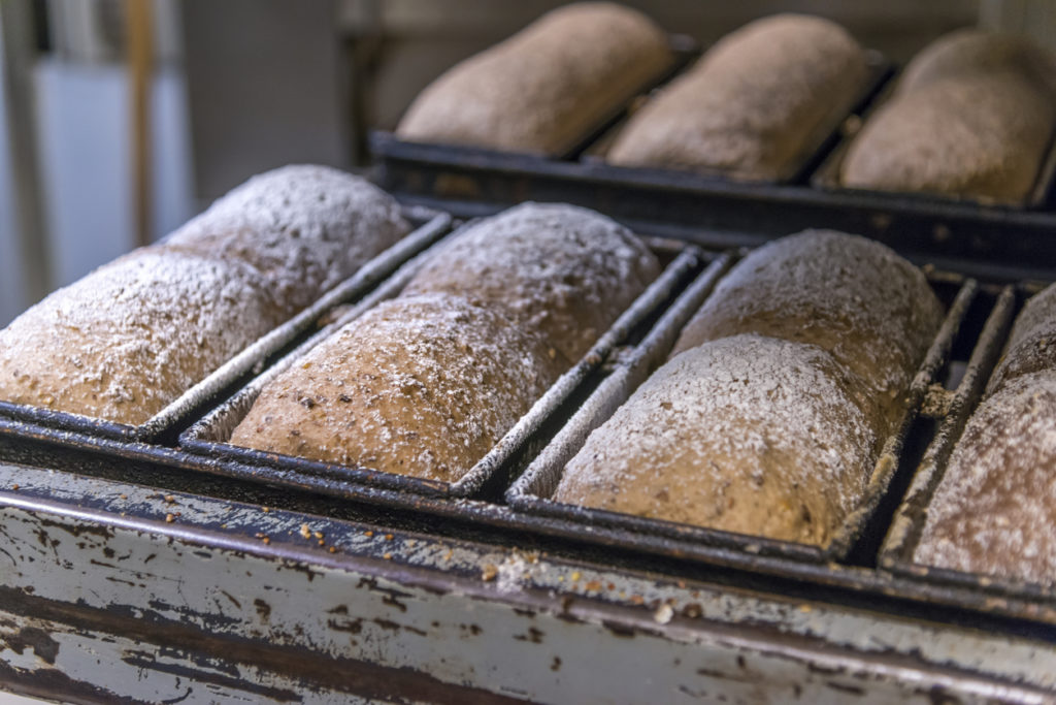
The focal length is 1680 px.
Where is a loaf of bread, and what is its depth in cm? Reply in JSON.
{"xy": [456, 346], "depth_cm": 78.2}
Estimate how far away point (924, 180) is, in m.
0.98
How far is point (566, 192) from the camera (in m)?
1.04
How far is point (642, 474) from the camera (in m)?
0.69
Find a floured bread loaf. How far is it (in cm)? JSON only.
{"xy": [770, 395], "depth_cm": 73.2}
